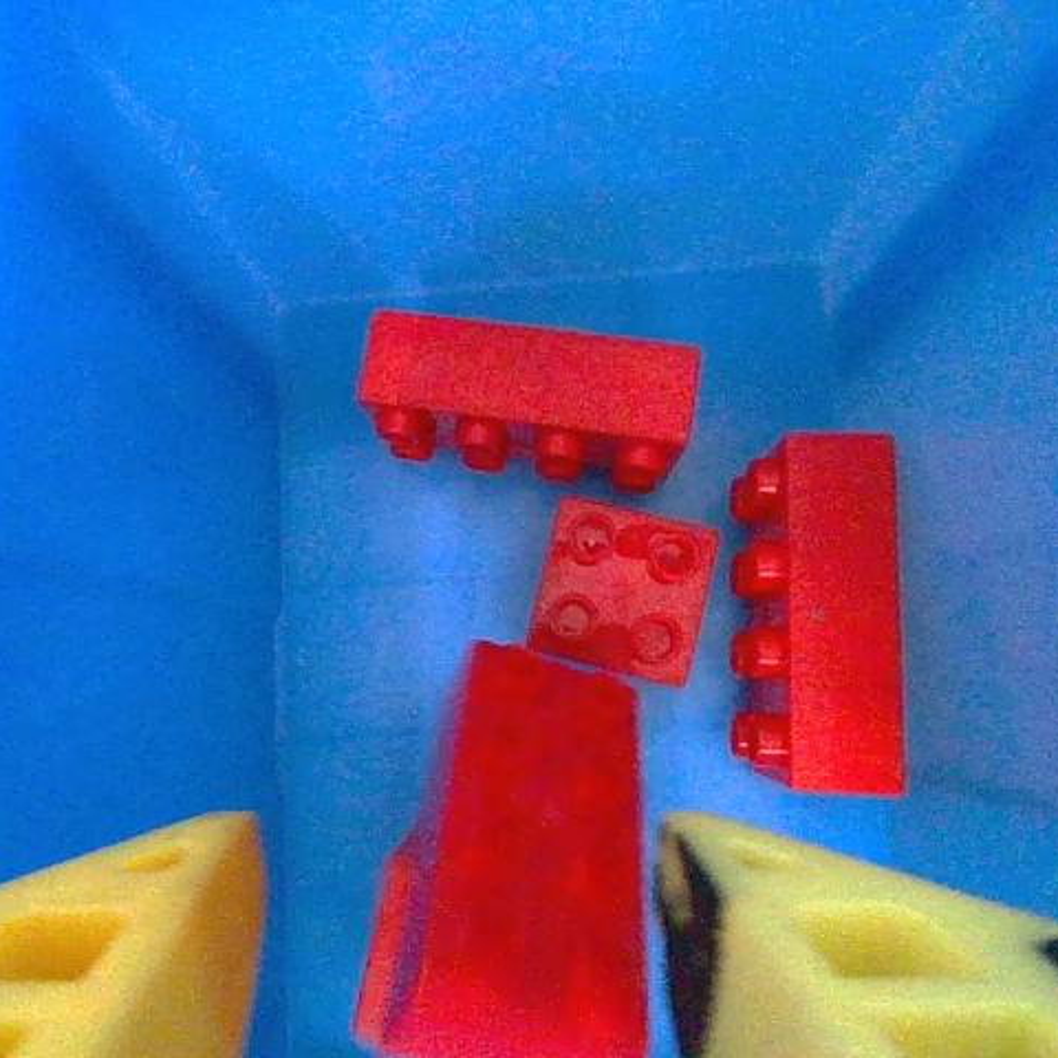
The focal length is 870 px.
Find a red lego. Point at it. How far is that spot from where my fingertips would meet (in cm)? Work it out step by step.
Where the fingertips would meet: pixel (457, 858), depth ≈ 9.3 cm
Red lego: pixel (490, 391), depth ≈ 16.3 cm
Ahead = object depth - fingertip depth = 16.3 - 9.3 = 7.0 cm
Right of the fingertips ≈ 0.7 cm
Down from the fingertips ≈ -6.2 cm
Total distance = √(ahead² + right² + down²) = √(7.0² + 0.7² + (-6.2)²) = 9.4 cm
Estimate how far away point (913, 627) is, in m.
0.153
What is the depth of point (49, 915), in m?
0.070
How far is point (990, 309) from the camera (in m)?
0.127
